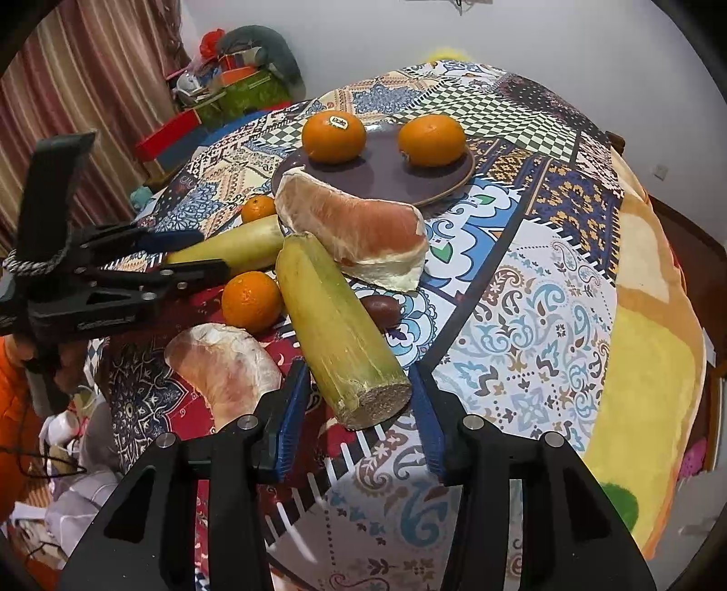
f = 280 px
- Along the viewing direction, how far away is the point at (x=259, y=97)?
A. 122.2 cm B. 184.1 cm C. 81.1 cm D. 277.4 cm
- A
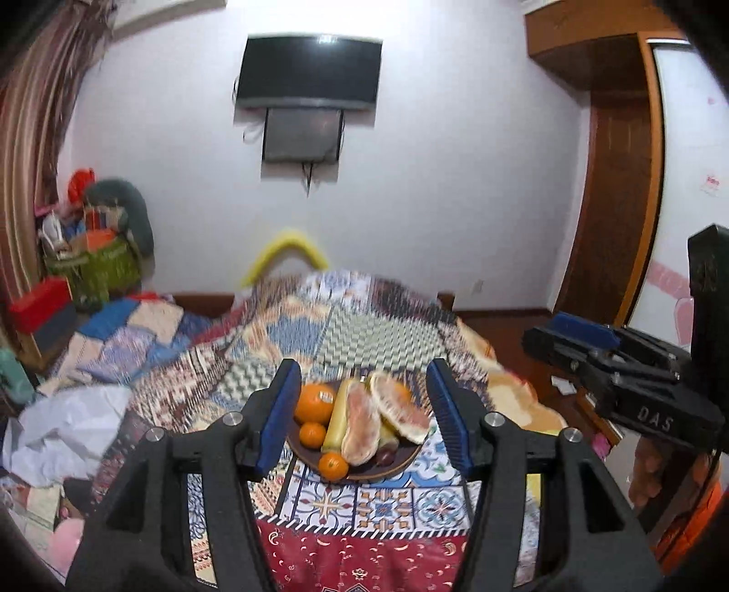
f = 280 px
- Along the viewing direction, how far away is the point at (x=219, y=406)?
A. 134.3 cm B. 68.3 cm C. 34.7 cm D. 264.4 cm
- C
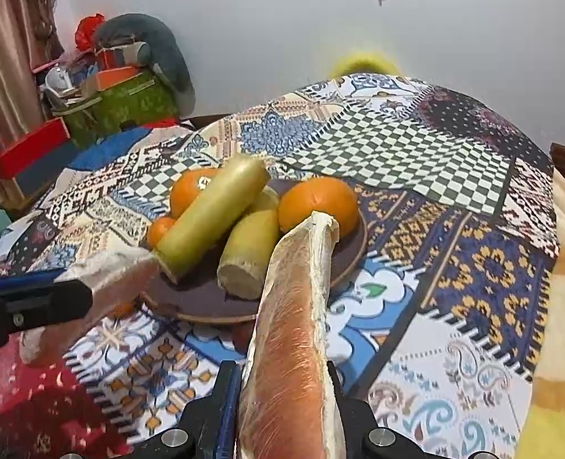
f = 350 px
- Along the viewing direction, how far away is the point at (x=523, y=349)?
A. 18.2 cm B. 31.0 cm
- A
